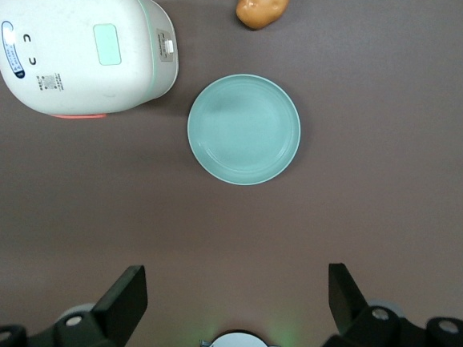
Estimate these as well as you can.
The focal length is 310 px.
Would the pale green button at (106, 34) go between two walls 0.01 metres apart?
a: Yes
b: No
Answer: b
how long is the pale green button at (106, 34) actually, not in the image
a: 0.073 metres
b: 0.202 metres
c: 0.044 metres
d: 0.122 metres
Answer: c
